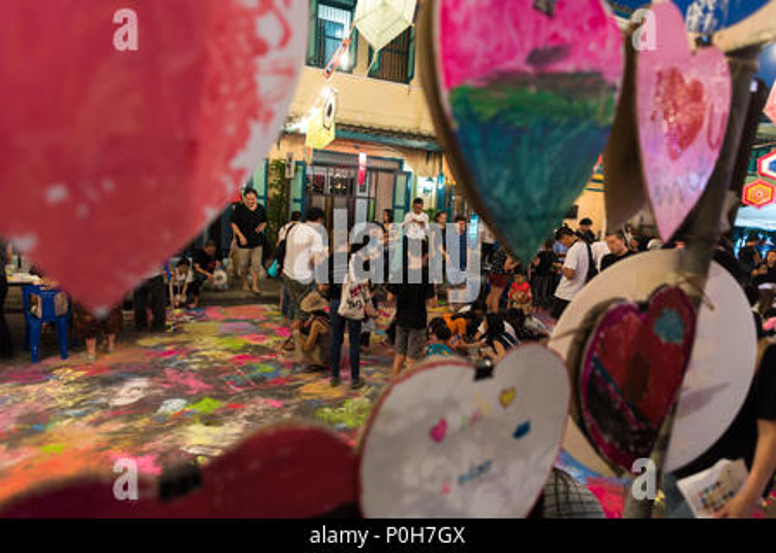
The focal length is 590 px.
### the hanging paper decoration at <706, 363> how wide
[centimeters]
25.0

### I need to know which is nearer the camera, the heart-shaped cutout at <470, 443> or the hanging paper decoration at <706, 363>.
heart-shaped cutout

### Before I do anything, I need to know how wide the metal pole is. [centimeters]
4.4

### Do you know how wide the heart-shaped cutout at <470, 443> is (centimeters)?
22.9

